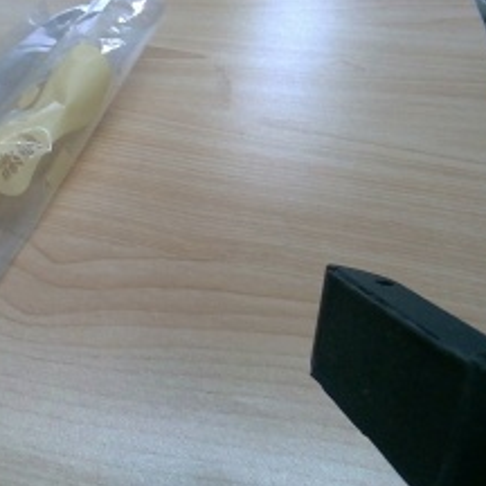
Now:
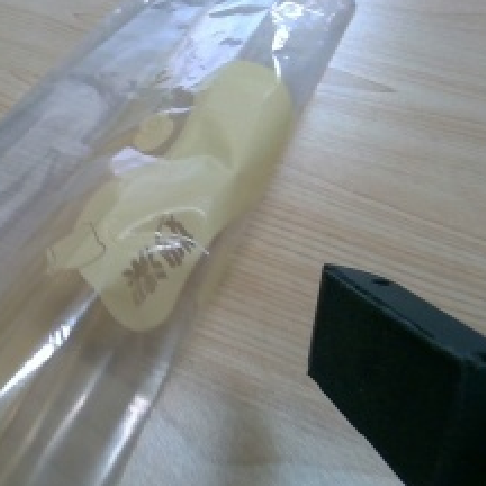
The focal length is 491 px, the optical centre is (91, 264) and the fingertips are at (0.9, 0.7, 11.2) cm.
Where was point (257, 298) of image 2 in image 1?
[96, 182]
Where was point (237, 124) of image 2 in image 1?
[71, 81]
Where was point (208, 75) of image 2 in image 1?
[61, 58]
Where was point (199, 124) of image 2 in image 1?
[51, 86]
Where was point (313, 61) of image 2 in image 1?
[131, 41]
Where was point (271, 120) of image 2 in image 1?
[92, 75]
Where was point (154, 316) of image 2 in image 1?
[18, 186]
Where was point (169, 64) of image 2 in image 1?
[45, 58]
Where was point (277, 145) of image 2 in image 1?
[100, 91]
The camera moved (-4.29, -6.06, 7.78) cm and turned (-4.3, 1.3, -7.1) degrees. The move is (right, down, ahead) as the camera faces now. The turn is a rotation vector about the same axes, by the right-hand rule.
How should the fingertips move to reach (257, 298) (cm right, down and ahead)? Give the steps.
In image 1: (96, 182)
Lens distortion: small
With the camera's turn undone = (96, 182) rotated by (4.3, -1.3, 7.1) degrees = (97, 144)
Shift in x = 97 - 257 = -160 px
Pixels from centre = 97 - 91 = 6 px
Depth = (focal length * move right - pixels from centre * move ahead) / shift = (491 * (-4.29) - 6 * 7.78) / (-160) = (-2106.39 - 46.68) / (-160) = -2153.07 / (-160) = 13.5 cm
Right of the camera = (x - centre x) * depth / focal length = (257 - 91) * 13.5 / 491 = 4.6 cm
Down from the camera = (y - centre y) * depth / focal length = (298 - 264) * 13.5 / 491 = 0.9 cm
From the fingertips = (right, down, depth) - fingertips = (4.6, 0.9, 13.5) - (0.9, 0.7, 11.2) = (3.7, 0.2, 2.3) cm
Between the fingers? no
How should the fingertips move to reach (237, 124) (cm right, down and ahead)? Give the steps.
In image 1: (71, 81)
Lens distortion: small
With the camera's turn undone = (71, 81) rotated by (4.3, -1.3, 7.1) degrees = (85, 36)
Shift in x = 85 - 237 = -152 px
Pixels from centre = 85 - 91 = -6 px
Depth = (focal length * move right - pixels from centre * move ahead) / shift = (491 * (-4.29) - (-6) * 7.78) / (-152) = (-2106.39 - (-46.68)) / (-152) = -2059.71 / (-152) = 13.6 cm
Right of the camera = (x - centre x) * depth / focal length = (237 - 91) * 13.6 / 491 = 4.0 cm
Down from the camera = (y - centre y) * depth / focal length = (124 - 264) * 13.6 / 491 = -3.9 cm
From the fingertips = (right, down, depth) - fingertips = (4.0, -3.9, 13.6) - (0.9, 0.7, 11.2) = (3.1, -4.6, 2.4) cm
Between the fingers? no
